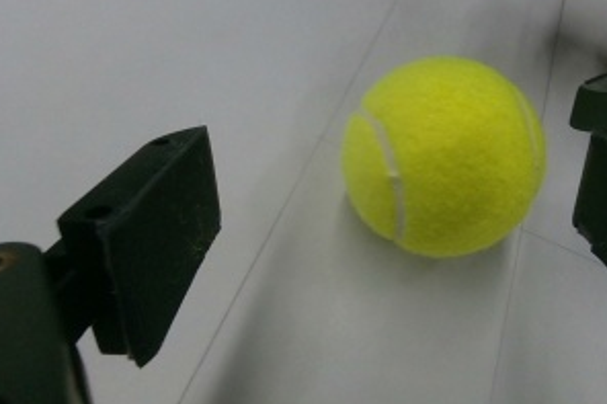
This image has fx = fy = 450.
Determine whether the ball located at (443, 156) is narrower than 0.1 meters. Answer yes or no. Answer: yes
